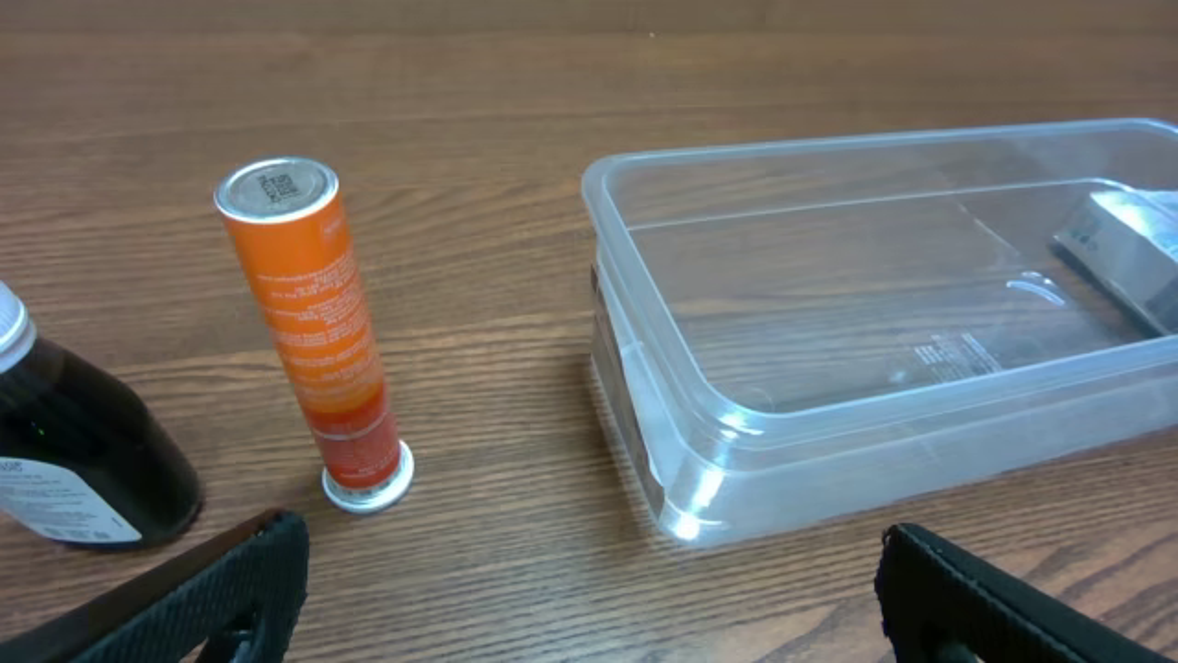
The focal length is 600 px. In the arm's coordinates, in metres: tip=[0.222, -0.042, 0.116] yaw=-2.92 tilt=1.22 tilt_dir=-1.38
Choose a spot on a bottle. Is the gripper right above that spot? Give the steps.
Bottle: at (100, 487)
Spot straight below the gripper: below the image
Gap right in the image ≈ -0.141 m
Gap up in the image ≈ 0.048 m
Image right, in the arm's axes = (cos(yaw), sin(yaw)) = (cos(-2.92), sin(-2.92)) = (-0.976, -0.220)
Image up, in the arm's axes = (-sin(yaw), cos(yaw)) = (0.220, -0.976)
Move = gap right × image right + gap up × image up = -0.141 × (-0.976, -0.220) + 0.048 × (0.220, -0.976) = (0.148, -0.016) m
Target = tip + move = (0.222, -0.042) + (0.148, -0.016) = (0.370, -0.058) m
Length of the move = √(0.148² + (-0.016)²) = 0.149 m
Lined up (within 0.02 m)? 0.149 ≥ 0.02, so no
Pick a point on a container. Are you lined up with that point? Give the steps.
Container: at (880, 314)
Spot straight below the gripper: below the image
Gap right in the image ≈ 0.174 m
Gap up in the image ≈ 0.198 m
Image right, in the arm's axes = (cos(yaw), sin(yaw)) = (cos(-2.92), sin(-2.92)) = (-0.976, -0.220)
Image up, in the arm's axes = (-sin(yaw), cos(yaw)) = (0.220, -0.976)
Move = gap right × image right + gap up × image up = 0.174 × (-0.976, -0.220) + 0.198 × (0.220, -0.976) = (-0.126, -0.232) m
Target = tip + move = (0.222, -0.042) + (-0.126, -0.232) = (0.096, -0.274) m
Length of the move = √((-0.126)² + (-0.232)²) = 0.264 m
Lined up (within 0.02 m)? 0.264 ≥ 0.02, so no
